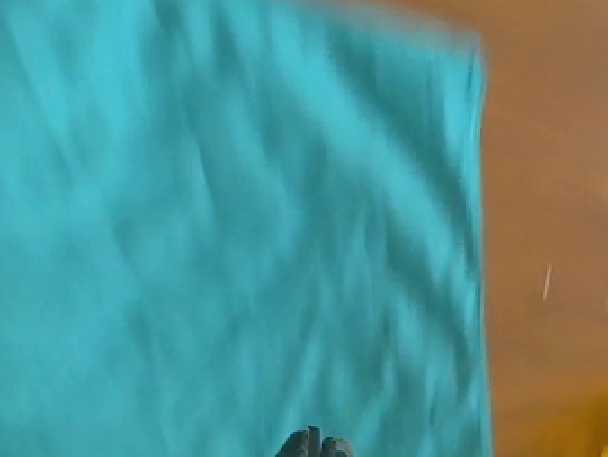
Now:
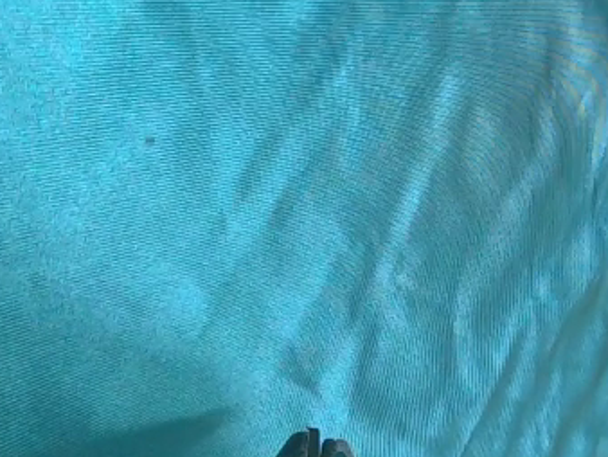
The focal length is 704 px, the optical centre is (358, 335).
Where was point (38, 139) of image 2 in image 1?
[57, 397]
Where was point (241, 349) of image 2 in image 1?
out of view
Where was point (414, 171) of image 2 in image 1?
[291, 406]
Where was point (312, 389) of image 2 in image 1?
out of view
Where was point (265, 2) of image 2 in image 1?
[193, 313]
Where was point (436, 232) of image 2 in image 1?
hidden
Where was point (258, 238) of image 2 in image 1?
[184, 451]
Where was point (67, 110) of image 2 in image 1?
[75, 380]
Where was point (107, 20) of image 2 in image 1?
[101, 331]
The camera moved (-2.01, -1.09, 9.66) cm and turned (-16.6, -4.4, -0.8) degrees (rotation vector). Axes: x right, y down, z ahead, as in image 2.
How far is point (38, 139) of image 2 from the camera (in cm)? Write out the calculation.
In image 1: (57, 397)
Lens distortion: small
Without the rotation = (57, 397) rotated by (16.6, 4.4, 0.8) degrees = (115, 188)
Shift in x = 115 - 38 = 77 px
Pixels from centre = 115 - 358 = -243 px
Depth = (focal length * move right - pixels from centre * move ahead) / shift = (704 * (-2.01) - (-243) * 9.66) / 77 = (-1415.04 - (-2347.38)) / 77 = 932.34 / 77 = 12.1 cm
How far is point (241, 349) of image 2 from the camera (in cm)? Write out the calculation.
In image 1: out of view, so can't triangulate
Depth ~ 16.1 cm
